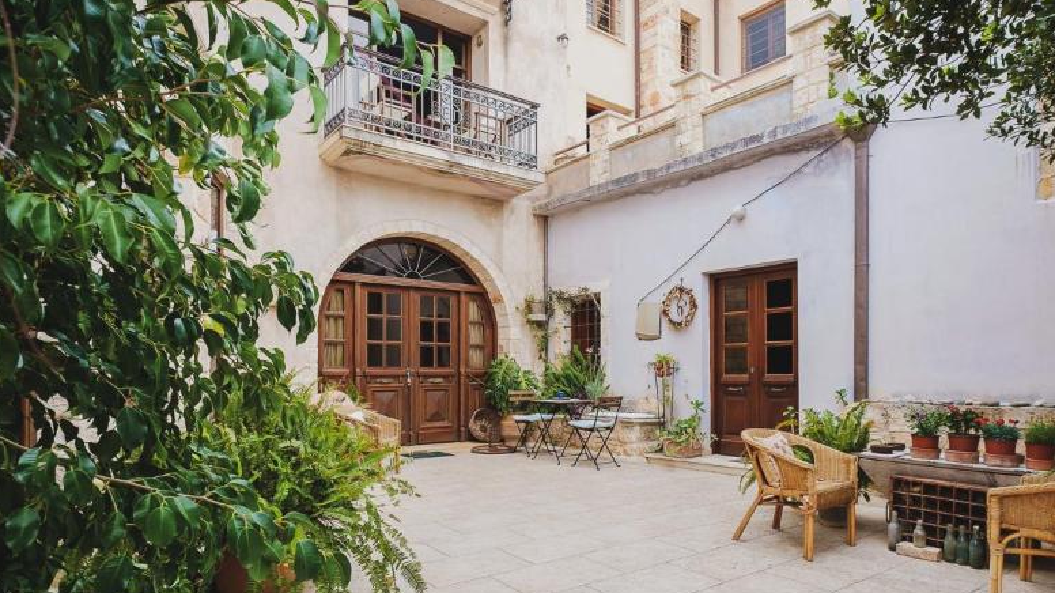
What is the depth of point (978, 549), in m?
3.477
